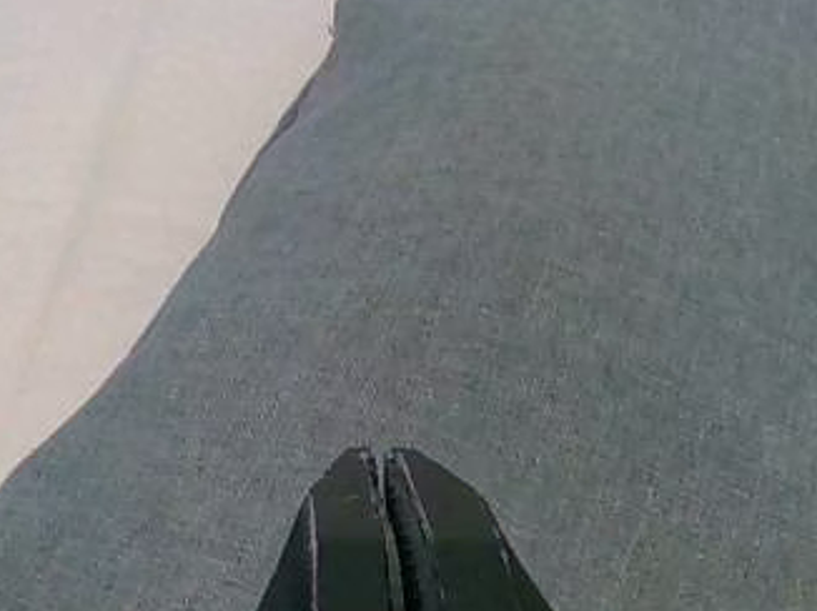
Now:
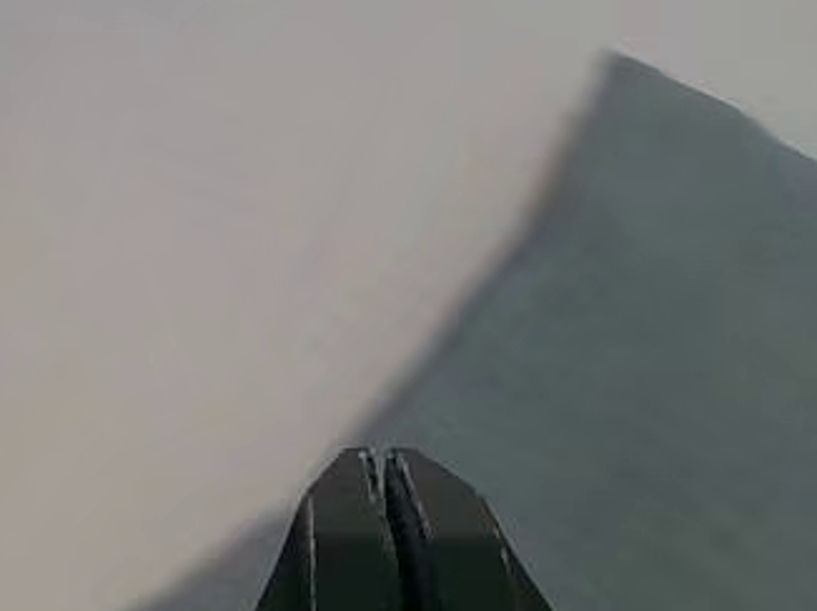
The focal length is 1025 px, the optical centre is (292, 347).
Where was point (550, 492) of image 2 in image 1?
[365, 304]
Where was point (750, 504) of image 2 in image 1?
[642, 247]
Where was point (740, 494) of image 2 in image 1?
[626, 239]
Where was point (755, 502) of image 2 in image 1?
[648, 242]
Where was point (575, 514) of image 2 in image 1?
[404, 321]
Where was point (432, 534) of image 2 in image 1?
on the gripper
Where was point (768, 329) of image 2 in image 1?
[617, 50]
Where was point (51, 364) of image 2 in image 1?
out of view
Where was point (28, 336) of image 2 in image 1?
out of view
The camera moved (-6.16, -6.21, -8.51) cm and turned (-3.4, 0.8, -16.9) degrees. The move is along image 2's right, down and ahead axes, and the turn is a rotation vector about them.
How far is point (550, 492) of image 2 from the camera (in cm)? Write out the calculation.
Same point in image 1: (365, 304)
Lens distortion: small
With the camera's turn undone = (365, 304) rotated by (3.4, -0.8, 16.9) degrees = (369, 265)
Parallax in y = 265 - 492 = -227 px
Pixels from centre = 265 - 347 = -82 px
Depth = (focal length · move down - pixels from centre · move ahead) / parallax = (1025 · (-6.21) - (-82) · (-8.51)) / (-227) = (-6365.25 - 697.82) / (-227) = -7063.07 / (-227) = 31.1 cm
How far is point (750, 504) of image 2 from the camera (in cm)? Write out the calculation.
Same point in image 1: (642, 247)
Lens distortion: small
With the camera's turn undone = (642, 247) rotated by (3.4, -0.8, 16.9) degrees = (651, 291)
Parallax in y = 291 - 504 = -213 px
Pixels from centre = 291 - 347 = -56 px
Depth = (focal length · move down - pixels from centre · move ahead) / parallax = (1025 · (-6.21) - (-56) · (-8.51)) / (-213) = (-6365.25 - 476.56) / (-213) = -6841.81 / (-213) = 32.1 cm
